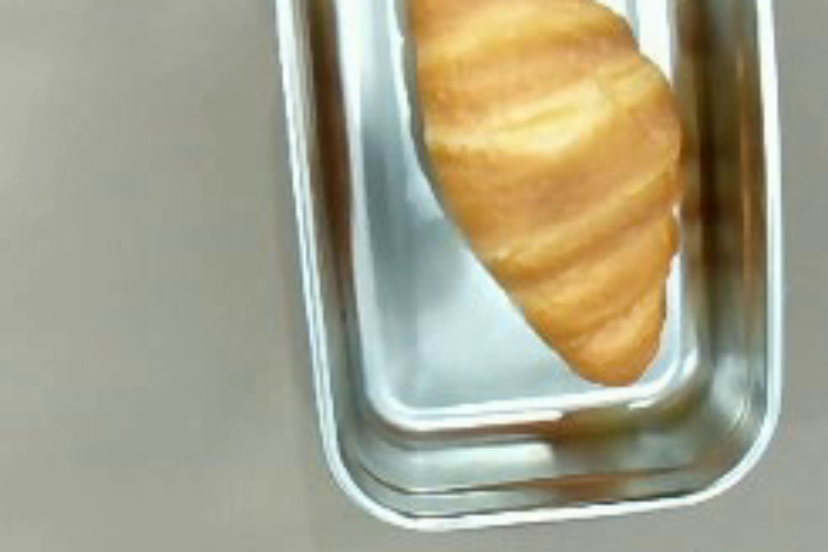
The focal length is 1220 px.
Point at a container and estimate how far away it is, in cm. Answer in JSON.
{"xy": [456, 422], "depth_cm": 38.5}
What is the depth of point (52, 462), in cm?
39.5
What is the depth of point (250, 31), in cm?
35.9
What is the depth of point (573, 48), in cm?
31.5
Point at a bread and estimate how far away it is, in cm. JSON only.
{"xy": [553, 136], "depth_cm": 31.4}
